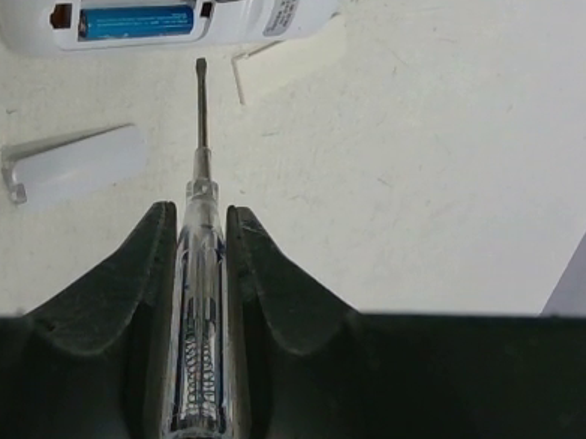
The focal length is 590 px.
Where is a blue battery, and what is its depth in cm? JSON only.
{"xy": [149, 21], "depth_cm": 22.2}
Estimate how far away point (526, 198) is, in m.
0.483
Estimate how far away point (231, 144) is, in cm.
30.0
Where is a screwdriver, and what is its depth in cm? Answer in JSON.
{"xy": [195, 430], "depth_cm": 9.6}
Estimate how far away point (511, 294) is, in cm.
57.0
